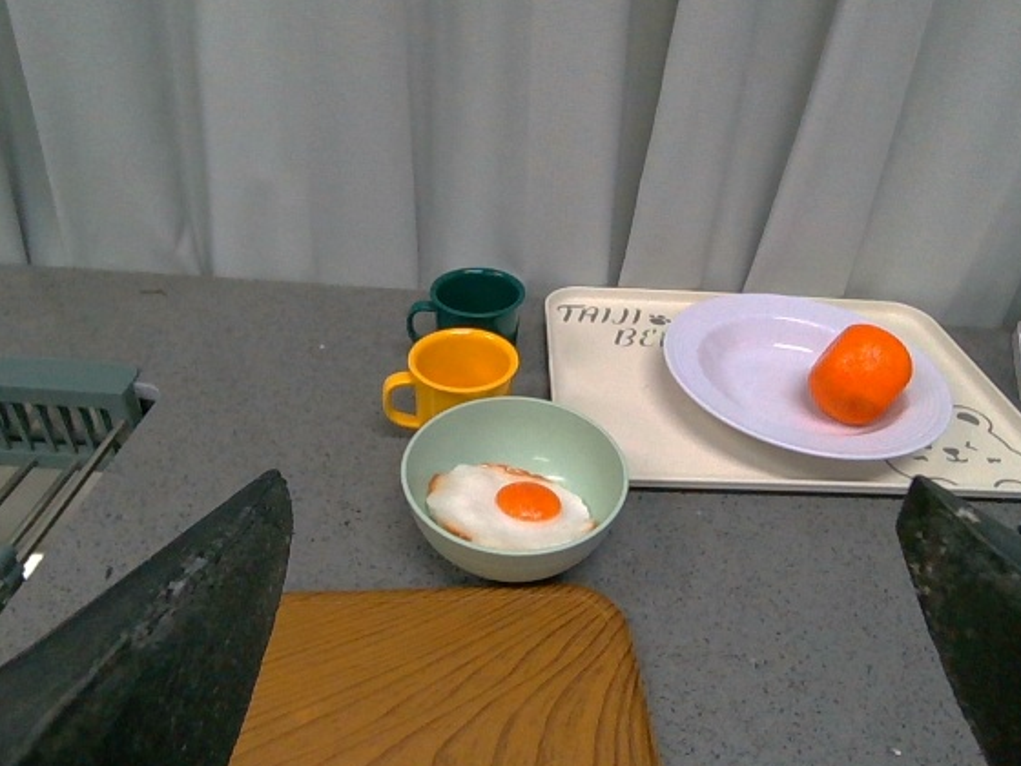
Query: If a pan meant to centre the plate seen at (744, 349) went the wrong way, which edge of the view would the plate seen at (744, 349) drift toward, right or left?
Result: right
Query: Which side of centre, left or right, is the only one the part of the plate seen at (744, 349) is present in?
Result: right
